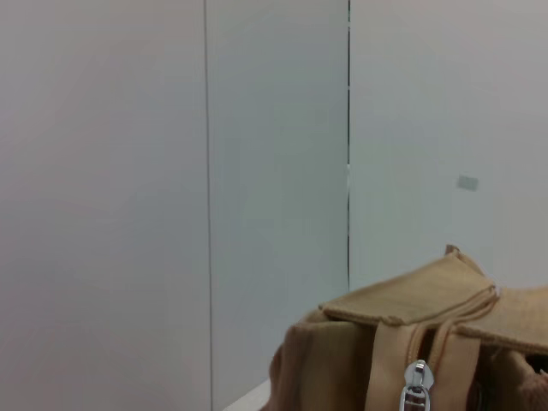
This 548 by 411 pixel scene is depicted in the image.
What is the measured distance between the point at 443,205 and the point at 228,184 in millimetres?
405

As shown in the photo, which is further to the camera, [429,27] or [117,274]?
[429,27]

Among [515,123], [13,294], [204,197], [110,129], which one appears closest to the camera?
[13,294]

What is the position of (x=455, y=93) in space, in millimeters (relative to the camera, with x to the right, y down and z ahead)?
(292, -179, 824)

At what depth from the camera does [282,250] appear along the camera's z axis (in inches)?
28.41

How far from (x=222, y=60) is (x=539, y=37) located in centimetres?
47.8

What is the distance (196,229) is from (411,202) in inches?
17.56

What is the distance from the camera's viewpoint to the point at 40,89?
39.9 cm

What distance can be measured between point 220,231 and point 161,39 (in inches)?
8.44

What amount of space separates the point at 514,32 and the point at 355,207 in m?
0.362

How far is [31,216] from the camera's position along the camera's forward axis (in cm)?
39.2

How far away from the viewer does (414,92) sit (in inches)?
33.73

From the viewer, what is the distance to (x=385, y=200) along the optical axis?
0.895 m

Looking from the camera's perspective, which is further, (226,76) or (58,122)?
(226,76)

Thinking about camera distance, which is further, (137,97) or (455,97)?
(455,97)

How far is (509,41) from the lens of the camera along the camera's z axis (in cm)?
77.9

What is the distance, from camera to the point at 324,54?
2.723 feet

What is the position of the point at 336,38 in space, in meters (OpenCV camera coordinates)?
(0.112, -0.279, 0.866)

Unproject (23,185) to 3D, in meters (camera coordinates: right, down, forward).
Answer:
(-0.180, -0.017, 0.387)

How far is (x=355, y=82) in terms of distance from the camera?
907mm

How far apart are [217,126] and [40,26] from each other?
0.750 ft

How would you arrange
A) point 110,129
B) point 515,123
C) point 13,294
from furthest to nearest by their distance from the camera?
1. point 515,123
2. point 110,129
3. point 13,294

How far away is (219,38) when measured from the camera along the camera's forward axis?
59.2 centimetres
